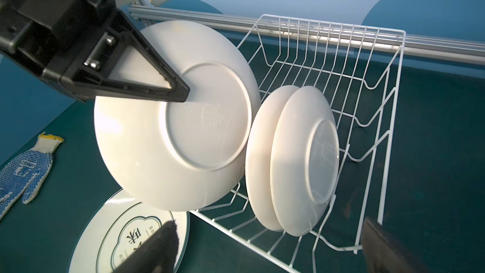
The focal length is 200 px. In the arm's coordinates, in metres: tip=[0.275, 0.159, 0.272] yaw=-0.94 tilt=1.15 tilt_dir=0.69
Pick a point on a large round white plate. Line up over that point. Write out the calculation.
Large round white plate: pixel (177, 144)
Where the gripper would land: (285, 268)
Offset right in the image ~ -0.086 m
Offset up in the image ~ 0.078 m
Image right, in the arm's axes = (cos(yaw), sin(yaw)) = (cos(-0.94), sin(-0.94)) = (0.590, -0.808)
Image up, in the arm's axes = (-sin(yaw), cos(yaw)) = (0.808, 0.590)
Move = offset right * image right + offset up * image up = -0.086 * (0.590, -0.808) + 0.078 * (0.808, 0.590) = (0.012, 0.116) m
New position = tip + move = (0.275, 0.159) + (0.012, 0.116) = (0.287, 0.275) m
Distance to move = sqrt(0.012**2 + 0.116**2) = 0.117 m
Lined up before moving (within 0.02 m)? 0.117 >= 0.02, so no
